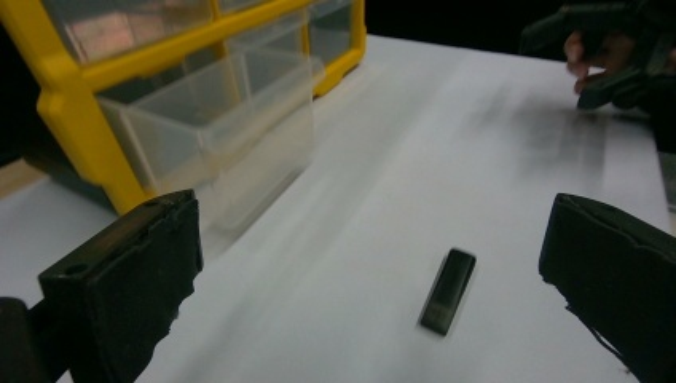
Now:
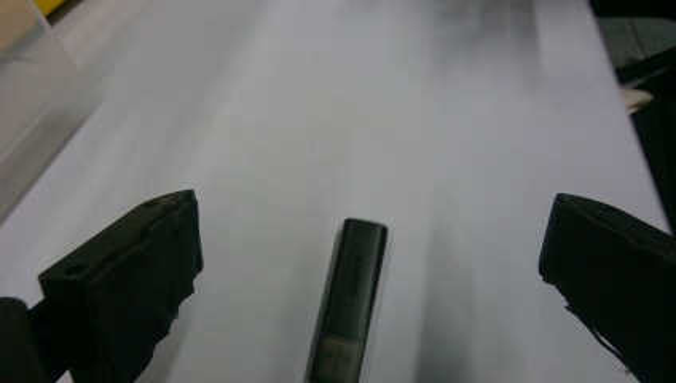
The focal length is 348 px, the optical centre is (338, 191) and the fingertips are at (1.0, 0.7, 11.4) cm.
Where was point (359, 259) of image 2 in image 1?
[457, 270]
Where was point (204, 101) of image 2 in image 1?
[371, 170]
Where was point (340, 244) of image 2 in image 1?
[445, 263]
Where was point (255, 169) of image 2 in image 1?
[397, 215]
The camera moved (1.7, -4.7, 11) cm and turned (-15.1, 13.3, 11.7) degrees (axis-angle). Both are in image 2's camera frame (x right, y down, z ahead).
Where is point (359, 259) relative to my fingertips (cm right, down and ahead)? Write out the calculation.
In image 1: (457, 270)
Lens distortion: small
With the camera's turn undone = (457, 270) rotated by (15.1, -13.3, -11.7) degrees = (374, 160)
Disparity in y = 160 - 259 = -99 px
Pixels from centre = 160 - 191 = -31 px
Depth = (focal length * move down - pixels from centre * move ahead) / disparity = (348 * (-4.7) - (-31) * 11) / (-99) = (-1635.6 - (-341)) / (-99) = -1294.6 / (-99) = 13.1 cm
Right of the camera = (x - centre x) * depth / focal length = (359 - 338) * 13.1 / 348 = 0.8 cm
Down from the camera = (y - centre y) * depth / focal length = (259 - 191) * 13.1 / 348 = 2.6 cm
From the fingertips = (right, down, depth) - fingertips = (0.8, 2.6, 13.1) - (1.0, 0.7, 11.4) = (-0.2, 1.9, 1.7) cm
Would the fingertips close on that exact spot? no
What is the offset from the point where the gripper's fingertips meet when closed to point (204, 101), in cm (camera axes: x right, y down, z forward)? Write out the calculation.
In image 1: (371, 170)
Lens distortion: small
With the camera's turn undone = (371, 170) rotated by (15.1, -13.3, -11.7) degrees = (274, 76)
Disparity in x = 274 - 204 = 70 px
Pixels from centre = 274 - 338 = -64 px
Depth = (focal length * move right - pixels from centre * move ahead) / disparity = (348 * 1.7 - (-64) * 11) / 70 = (591.6 - (-704)) / 70 = 1295.6 / 70 = 18.5 cm
Right of the camera = (x - centre x) * depth / focal length = (204 - 338) * 18.5 / 348 = -7.1 cm
Down from the camera = (y - centre y) * depth / focal length = (101 - 191) * 18.5 / 348 = -4.8 cm
From the fingertips = (right, down, depth) - fingertips = (-7.1, -4.8, 18.5) - (1.0, 0.7, 11.4) = (-8.1, -5.5, 7.1) cm
Would the fingertips close on that exact spot? no
